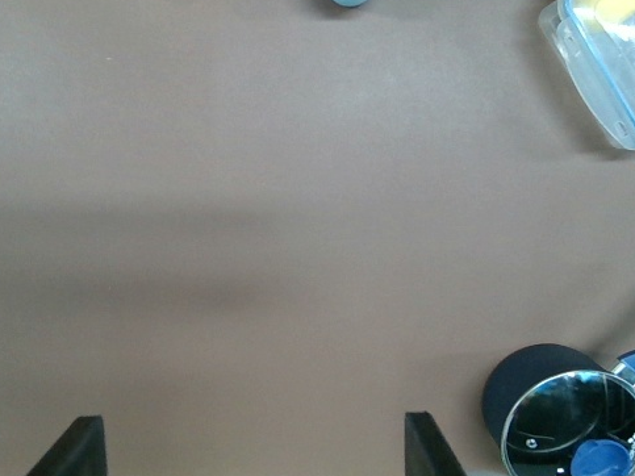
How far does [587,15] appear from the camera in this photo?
0.516 metres

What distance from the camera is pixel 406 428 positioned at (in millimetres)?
145

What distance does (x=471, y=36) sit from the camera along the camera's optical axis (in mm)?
580

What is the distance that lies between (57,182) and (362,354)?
17.13 inches

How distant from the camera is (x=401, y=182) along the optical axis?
2.004 feet

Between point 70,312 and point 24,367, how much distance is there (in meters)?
0.104

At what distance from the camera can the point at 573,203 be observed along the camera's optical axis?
2.034 feet

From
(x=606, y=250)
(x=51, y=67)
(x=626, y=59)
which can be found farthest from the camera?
(x=606, y=250)

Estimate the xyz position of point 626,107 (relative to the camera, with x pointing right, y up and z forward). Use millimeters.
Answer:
(315, 134, 532)

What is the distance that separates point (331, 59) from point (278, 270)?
257mm

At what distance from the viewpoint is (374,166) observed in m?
0.607

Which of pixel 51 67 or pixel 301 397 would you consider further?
pixel 301 397

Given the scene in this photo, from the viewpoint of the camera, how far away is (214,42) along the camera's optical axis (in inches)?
22.62

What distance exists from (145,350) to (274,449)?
0.216 m

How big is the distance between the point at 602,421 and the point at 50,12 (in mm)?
793

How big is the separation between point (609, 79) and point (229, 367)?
53.9 centimetres

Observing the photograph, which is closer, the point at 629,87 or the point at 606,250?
the point at 629,87

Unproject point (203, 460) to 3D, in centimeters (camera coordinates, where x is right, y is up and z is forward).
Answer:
(-15.5, -30.1, 67.9)

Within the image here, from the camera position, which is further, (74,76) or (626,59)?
(74,76)

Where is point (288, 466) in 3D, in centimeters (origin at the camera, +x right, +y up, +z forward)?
(-3.9, -30.7, 68.3)

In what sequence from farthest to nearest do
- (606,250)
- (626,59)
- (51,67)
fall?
(606,250)
(51,67)
(626,59)

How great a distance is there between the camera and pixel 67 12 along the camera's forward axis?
0.564 metres

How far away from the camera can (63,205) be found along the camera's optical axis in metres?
0.608
